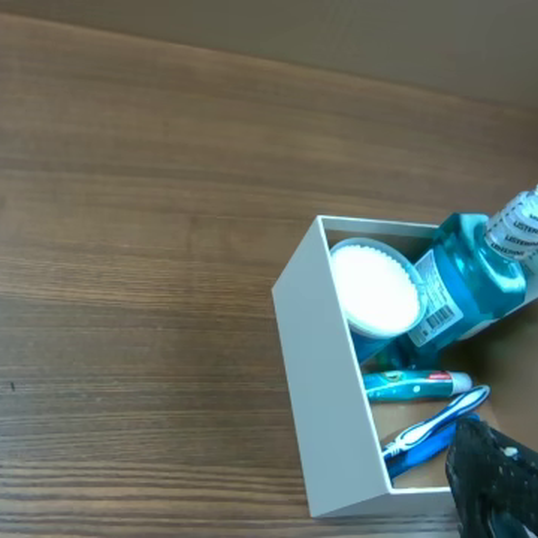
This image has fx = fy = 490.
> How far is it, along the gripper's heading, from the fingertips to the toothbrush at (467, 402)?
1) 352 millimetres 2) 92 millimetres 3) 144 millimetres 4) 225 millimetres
4)
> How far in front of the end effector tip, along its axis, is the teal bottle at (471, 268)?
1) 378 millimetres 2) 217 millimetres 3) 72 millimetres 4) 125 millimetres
2)
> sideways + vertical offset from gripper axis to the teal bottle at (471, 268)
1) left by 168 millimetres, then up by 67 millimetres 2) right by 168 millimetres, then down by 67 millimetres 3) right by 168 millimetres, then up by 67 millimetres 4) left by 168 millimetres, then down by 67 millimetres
2)
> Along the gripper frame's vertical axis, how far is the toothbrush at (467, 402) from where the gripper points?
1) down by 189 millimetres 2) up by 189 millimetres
1)
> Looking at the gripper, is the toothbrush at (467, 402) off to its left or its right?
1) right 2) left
1)
